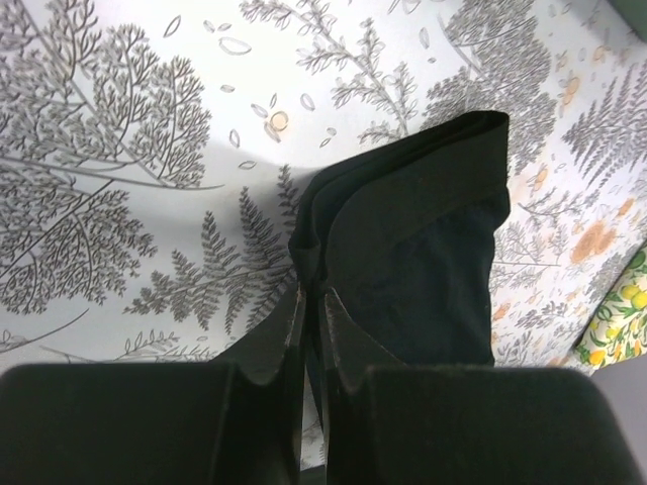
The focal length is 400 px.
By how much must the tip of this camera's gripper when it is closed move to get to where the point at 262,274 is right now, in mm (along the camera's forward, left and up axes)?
(41, 24, 5)

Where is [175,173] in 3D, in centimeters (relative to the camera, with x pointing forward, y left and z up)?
(14.6, 5.2, 2.7)

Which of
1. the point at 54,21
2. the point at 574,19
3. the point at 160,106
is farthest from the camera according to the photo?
the point at 574,19

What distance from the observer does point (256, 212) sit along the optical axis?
17.2cm

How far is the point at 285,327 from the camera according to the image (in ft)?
0.33

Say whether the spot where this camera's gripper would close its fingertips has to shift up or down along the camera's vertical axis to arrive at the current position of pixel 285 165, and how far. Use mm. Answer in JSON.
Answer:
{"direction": "up", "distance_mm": 52}

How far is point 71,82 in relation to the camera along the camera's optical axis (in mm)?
117

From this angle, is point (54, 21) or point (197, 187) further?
point (197, 187)

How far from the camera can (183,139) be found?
0.465ft

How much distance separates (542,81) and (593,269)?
0.29m

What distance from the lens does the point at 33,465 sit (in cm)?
2.9

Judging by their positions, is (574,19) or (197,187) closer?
(197,187)

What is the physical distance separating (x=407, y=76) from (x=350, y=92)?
3.1 centimetres

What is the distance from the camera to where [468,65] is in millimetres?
193

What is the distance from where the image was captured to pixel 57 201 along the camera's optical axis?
13.1 cm

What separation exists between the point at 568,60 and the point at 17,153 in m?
0.28

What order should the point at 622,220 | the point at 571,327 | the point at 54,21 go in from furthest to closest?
the point at 571,327 > the point at 622,220 > the point at 54,21

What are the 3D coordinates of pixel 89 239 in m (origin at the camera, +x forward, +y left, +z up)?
(0.142, 0.082, 0.002)

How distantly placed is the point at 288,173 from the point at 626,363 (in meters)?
0.78

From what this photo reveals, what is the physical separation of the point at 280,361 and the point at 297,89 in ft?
0.37

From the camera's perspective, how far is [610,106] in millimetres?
280

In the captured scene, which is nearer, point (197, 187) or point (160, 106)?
point (160, 106)

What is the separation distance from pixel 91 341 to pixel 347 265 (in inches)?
4.59

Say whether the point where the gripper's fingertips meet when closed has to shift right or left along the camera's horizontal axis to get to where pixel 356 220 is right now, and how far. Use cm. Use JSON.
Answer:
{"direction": "right", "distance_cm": 2.1}

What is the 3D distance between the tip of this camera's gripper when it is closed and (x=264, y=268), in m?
0.05

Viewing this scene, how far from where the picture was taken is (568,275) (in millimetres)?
395

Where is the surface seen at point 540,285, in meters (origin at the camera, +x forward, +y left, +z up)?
(0.370, -0.211, -0.037)
